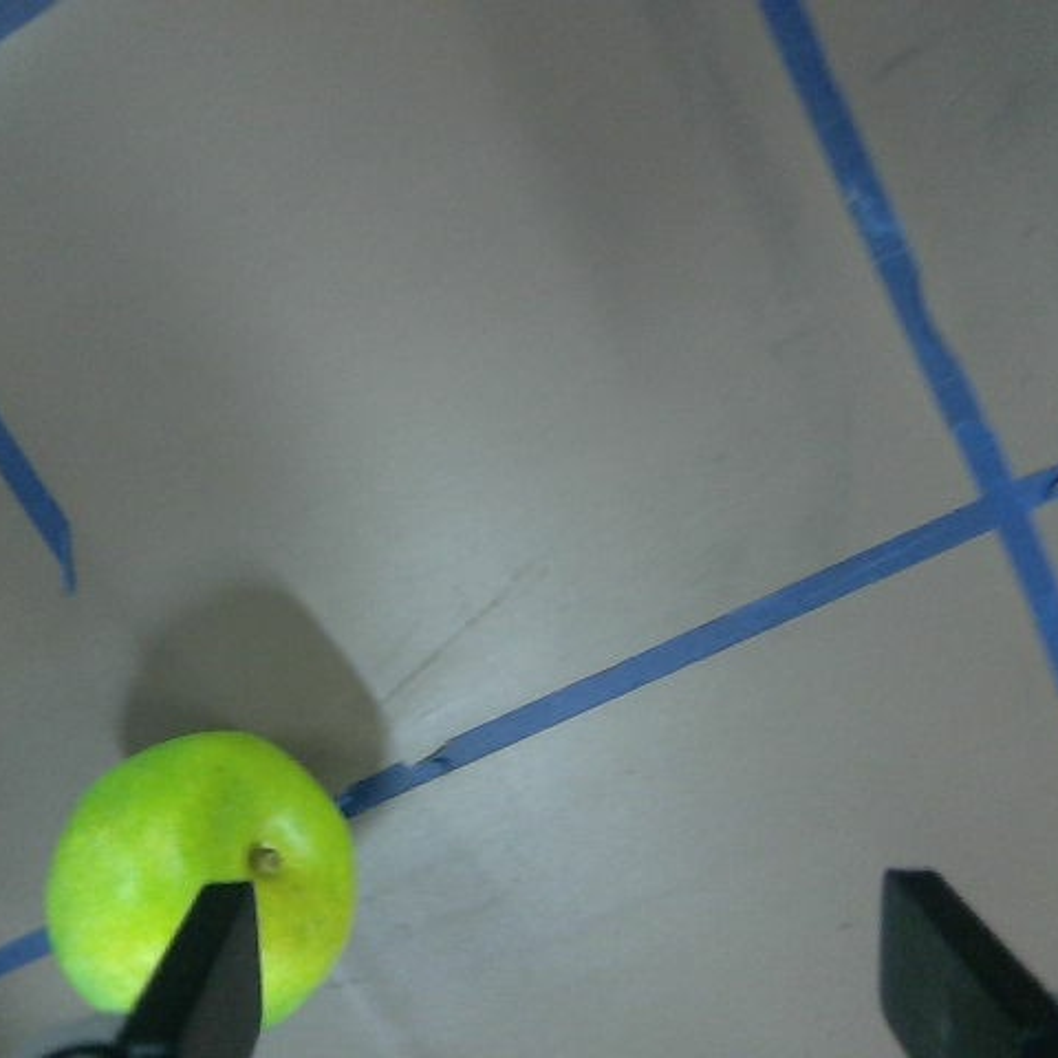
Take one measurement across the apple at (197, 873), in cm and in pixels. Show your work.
Actual size ≈ 7.9 cm
Endpoints: (54, 858), (354, 891)
Size in the image = √((354 - 54)² + (891 - 858)²) = 302 px
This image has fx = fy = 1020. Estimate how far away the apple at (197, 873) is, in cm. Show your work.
Distance from the camera = focal length · actual size / size in the image = 1020 · 7.9 / 302 = 26.7 cm
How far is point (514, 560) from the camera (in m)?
0.29
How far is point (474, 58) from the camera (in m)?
0.26
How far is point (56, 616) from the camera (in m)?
0.31
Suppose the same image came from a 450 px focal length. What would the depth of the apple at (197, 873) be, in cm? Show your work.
Distance from the camera = focal length · actual size / size in the image = 450 · 7.9 / 302 = 11.8 cm
